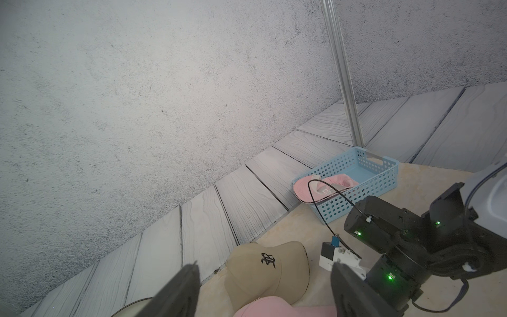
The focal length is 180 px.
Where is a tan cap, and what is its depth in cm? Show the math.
Pixel: (263, 271)
Edges: (224, 280), (309, 268)
Apparent size = sqrt((309 - 224)^2 + (280 - 268)^2) = 86 px
True size: about 21.4 cm
Depth = focal length * true size / apparent size = 180 * 21.4 / 86 = 44.8 cm
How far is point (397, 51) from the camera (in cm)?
65.7
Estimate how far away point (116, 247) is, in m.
0.699
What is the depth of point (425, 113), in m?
0.628
